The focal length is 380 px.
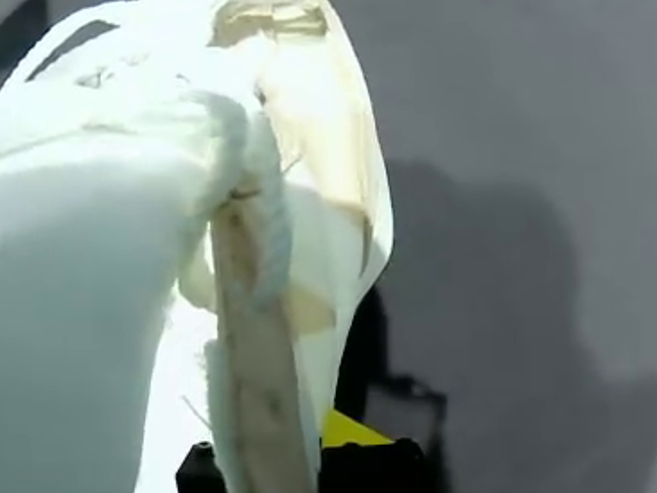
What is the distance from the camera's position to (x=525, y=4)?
8.48 inches

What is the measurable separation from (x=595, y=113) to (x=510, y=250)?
0.407ft

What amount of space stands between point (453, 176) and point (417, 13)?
0.119 m

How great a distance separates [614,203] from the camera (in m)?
0.195

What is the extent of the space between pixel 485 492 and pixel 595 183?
0.201 metres

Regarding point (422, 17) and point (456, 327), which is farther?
point (422, 17)

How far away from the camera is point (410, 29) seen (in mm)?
216

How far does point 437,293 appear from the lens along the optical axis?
19.6 centimetres

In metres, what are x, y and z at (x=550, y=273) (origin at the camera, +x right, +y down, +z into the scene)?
(0.128, 0.014, 0.193)

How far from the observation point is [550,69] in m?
0.208

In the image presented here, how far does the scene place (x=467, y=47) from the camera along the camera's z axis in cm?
21.3

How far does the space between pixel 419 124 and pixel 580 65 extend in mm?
144

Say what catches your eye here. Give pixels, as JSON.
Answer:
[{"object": "tan-lined tongue", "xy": [261, 432]}]

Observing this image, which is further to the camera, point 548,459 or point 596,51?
point 596,51

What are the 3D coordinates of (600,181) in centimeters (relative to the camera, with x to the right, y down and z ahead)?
(17.5, -4.4, 19.7)

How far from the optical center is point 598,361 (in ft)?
0.603

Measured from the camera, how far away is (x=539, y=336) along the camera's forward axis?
0.620 feet
